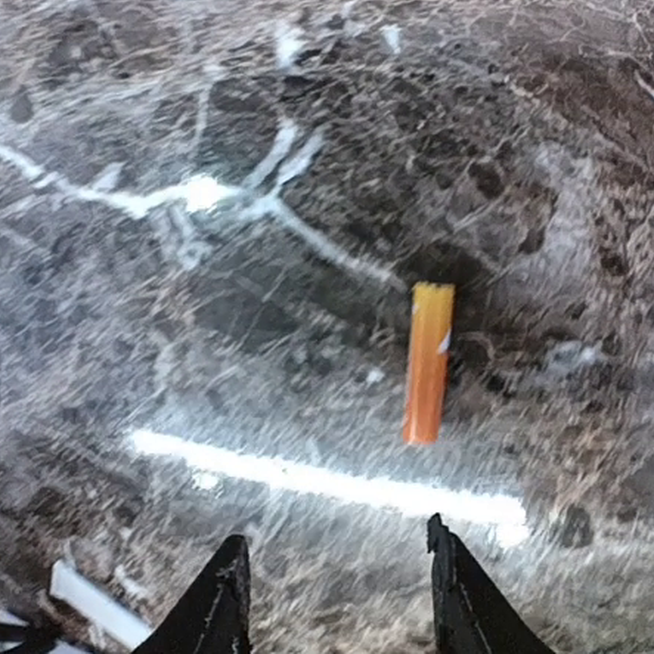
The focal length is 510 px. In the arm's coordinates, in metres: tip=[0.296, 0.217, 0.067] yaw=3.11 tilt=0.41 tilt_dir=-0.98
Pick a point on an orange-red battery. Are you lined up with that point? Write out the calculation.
Orange-red battery: at (433, 300)
Spot straight below the gripper: (385, 455)
Gap right in the image ≈ 0.014 m
Gap up in the image ≈ 0.047 m
Image right, in the arm's axes = (cos(yaw), sin(yaw)) = (cos(3.11), sin(3.11)) = (-1.000, 0.032)
Image up, in the arm's axes = (-sin(yaw), cos(yaw)) = (-0.032, -1.000)
Move = gap right × image right + gap up × image up = 0.014 × (-1.000, 0.032) + 0.047 × (-0.032, -1.000) = (-0.016, -0.047) m
Target = tip + move = (0.296, 0.217) + (-0.016, -0.047) = (0.280, 0.170) m
Length of the move = √((-0.016)² + (-0.047)²) = 0.050 m
Lined up (within 0.02 m)? 0.050 ≥ 0.02, so no
